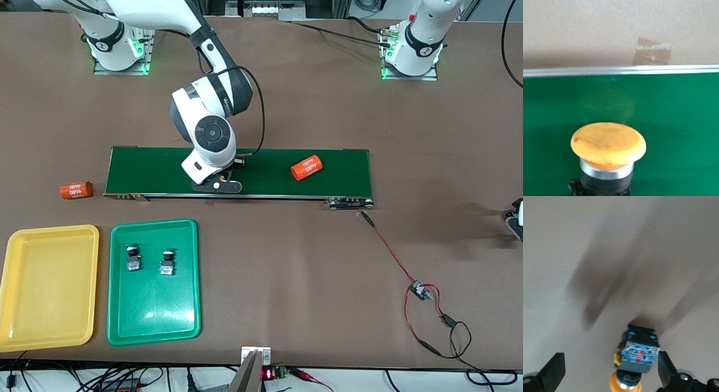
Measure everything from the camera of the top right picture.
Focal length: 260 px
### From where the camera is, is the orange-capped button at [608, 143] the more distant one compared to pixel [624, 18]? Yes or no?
no

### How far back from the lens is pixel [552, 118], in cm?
15.5 centimetres or so.

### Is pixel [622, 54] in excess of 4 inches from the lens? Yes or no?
yes

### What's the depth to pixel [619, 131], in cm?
Maybe 14.4 centimetres.

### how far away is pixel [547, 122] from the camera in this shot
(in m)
Looks like 0.156 metres.

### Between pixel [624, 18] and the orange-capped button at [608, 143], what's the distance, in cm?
About 11.5 centimetres apart.

